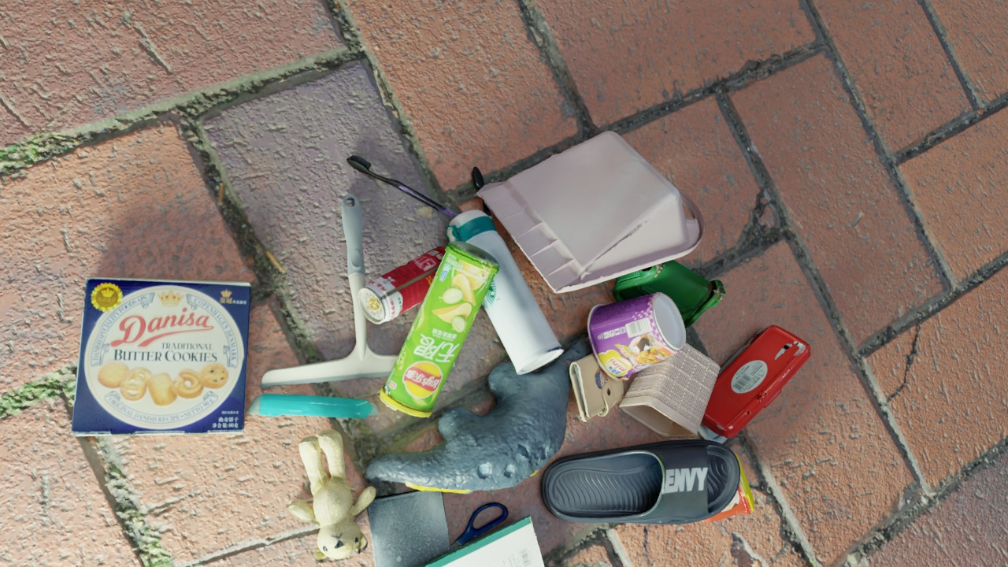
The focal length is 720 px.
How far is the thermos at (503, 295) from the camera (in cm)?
94.8
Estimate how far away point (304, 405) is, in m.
0.899
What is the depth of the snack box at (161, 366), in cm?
84.8
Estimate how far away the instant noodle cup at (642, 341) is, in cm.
98.3
